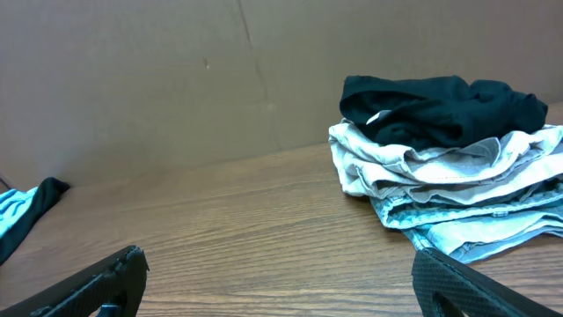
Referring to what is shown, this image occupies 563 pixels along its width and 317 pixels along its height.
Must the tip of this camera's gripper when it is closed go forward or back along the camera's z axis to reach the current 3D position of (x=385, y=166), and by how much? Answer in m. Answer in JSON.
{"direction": "forward", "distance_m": 0.228}

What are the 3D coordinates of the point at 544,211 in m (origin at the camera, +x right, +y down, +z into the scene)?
(0.262, 0.054, 0.279)

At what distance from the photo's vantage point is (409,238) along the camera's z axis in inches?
12.90

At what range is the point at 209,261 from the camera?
0.389 m

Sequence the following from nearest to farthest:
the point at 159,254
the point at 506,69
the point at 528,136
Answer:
the point at 528,136 < the point at 159,254 < the point at 506,69

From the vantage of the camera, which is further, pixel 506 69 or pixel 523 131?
pixel 506 69

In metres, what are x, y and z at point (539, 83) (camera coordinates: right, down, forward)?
(0.489, -0.139, 0.531)

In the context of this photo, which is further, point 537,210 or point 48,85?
point 48,85

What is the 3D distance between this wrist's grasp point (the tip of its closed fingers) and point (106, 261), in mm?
51

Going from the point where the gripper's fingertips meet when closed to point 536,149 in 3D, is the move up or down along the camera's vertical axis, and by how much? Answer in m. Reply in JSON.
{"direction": "up", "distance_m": 0.043}

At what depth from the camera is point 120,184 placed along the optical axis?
736mm

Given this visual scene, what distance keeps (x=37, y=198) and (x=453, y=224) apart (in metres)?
0.886

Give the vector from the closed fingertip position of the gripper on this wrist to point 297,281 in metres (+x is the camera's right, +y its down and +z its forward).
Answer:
(0.021, 0.105, 0.226)

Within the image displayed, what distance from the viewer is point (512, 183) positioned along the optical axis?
28.3 cm

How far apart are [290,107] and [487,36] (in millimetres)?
376

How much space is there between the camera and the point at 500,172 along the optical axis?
0.287 meters

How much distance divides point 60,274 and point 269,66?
505 mm

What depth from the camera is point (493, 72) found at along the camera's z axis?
53.0cm

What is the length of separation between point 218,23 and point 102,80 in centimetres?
29.8

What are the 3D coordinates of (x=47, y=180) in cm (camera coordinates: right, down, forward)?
(-60.5, 6.2, 73.7)

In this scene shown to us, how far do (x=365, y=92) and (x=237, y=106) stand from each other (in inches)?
11.36

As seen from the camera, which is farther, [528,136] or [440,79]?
[440,79]

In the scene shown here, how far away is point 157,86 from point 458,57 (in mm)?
601

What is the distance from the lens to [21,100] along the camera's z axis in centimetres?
67.0

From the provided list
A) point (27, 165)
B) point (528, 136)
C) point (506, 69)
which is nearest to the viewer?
point (528, 136)

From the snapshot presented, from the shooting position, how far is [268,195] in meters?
0.504

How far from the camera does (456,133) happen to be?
0.303m
